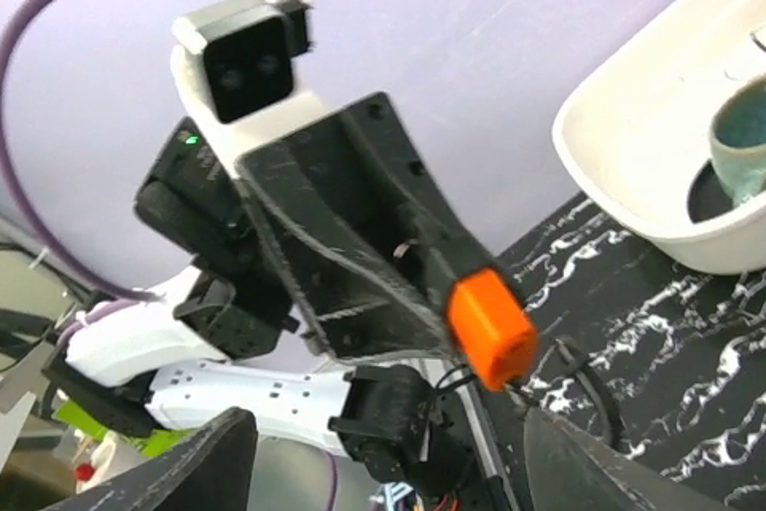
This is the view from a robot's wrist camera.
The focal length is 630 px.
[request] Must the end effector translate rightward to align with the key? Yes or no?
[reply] yes
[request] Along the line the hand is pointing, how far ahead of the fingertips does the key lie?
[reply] around 4.5 cm
